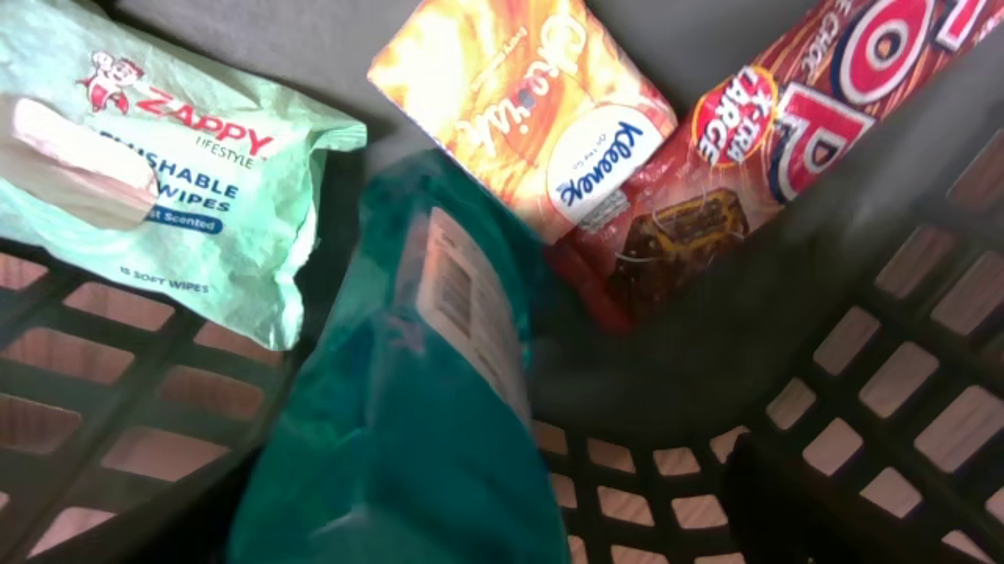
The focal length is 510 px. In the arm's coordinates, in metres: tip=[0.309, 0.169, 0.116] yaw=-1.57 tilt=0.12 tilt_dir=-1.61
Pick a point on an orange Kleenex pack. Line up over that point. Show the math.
Orange Kleenex pack: pixel (526, 102)
Where the gripper would land: (472, 275)
Error right in the picture ≈ 0.016 m
Error up in the picture ≈ 0.054 m
Picture right, in the arm's axes = (cos(yaw), sin(yaw)) = (cos(-1.57), sin(-1.57)) = (0.001, -1.000)
Picture up, in the arm's axes = (-sin(yaw), cos(yaw)) = (1.000, 0.001)
Move = error right · picture right + error up · picture up = 0.016 · (0.001, -1.000) + 0.054 · (1.000, 0.001) = (0.054, -0.016) m
New position = tip + move = (0.309, 0.169) + (0.054, -0.016) = (0.363, 0.153) m
Length of the move = √(0.054² + (-0.016)²) = 0.056 m
Lined up already (within 0.02 m)? 0.056 ≥ 0.02, so no
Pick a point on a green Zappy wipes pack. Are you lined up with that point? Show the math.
Green Zappy wipes pack: pixel (149, 149)
Where the gripper would land: (472, 275)
Error right in the picture ≈ -0.083 m
Error up in the picture ≈ 0.044 m
Picture right, in the arm's axes = (cos(yaw), sin(yaw)) = (cos(-1.57), sin(-1.57)) = (0.001, -1.000)
Picture up, in the arm's axes = (-sin(yaw), cos(yaw)) = (1.000, 0.001)
Move = error right · picture right + error up · picture up = -0.083 · (0.001, -1.000) + 0.044 · (1.000, 0.001) = (0.044, 0.083) m
New position = tip + move = (0.309, 0.169) + (0.044, 0.083) = (0.353, 0.252) m
Length of the move = √(0.044² + 0.083²) = 0.094 m
Lined up (within 0.02 m)? 0.094 ≥ 0.02, so no
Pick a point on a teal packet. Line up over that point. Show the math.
Teal packet: pixel (418, 423)
Where the gripper would land: (472, 275)
Error right in the picture ≈ -0.013 m
Error up in the picture ≈ 0.027 m (measured in the arm's xy plane; from this camera angle, the point appears below the landing spot)
Picture right, in the arm's axes = (cos(yaw), sin(yaw)) = (cos(-1.57), sin(-1.57)) = (0.001, -1.000)
Picture up, in the arm's axes = (-sin(yaw), cos(yaw)) = (1.000, 0.001)
Move = error right · picture right + error up · picture up = -0.013 · (0.001, -1.000) + 0.027 · (1.000, 0.001) = (0.027, 0.013) m
New position = tip + move = (0.309, 0.169) + (0.027, 0.013) = (0.336, 0.182) m
Length of the move = √(0.027² + 0.013²) = 0.030 m
Lined up already (within 0.02 m)? 0.030 ≥ 0.02, so no
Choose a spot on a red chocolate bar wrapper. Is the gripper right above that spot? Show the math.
Red chocolate bar wrapper: pixel (785, 116)
Where the gripper would land: (472, 275)
Error right in the picture ≈ 0.101 m
Error up in the picture ≈ 0.049 m
Picture right, in the arm's axes = (cos(yaw), sin(yaw)) = (cos(-1.57), sin(-1.57)) = (0.001, -1.000)
Picture up, in the arm's axes = (-sin(yaw), cos(yaw)) = (1.000, 0.001)
Move = error right · picture right + error up · picture up = 0.101 · (0.001, -1.000) + 0.049 · (1.000, 0.001) = (0.049, -0.101) m
New position = tip + move = (0.309, 0.169) + (0.049, -0.101) = (0.358, 0.068) m
Length of the move = √(0.049² + (-0.101)²) = 0.112 m
Lined up (within 0.02 m)? 0.112 ≥ 0.02, so no
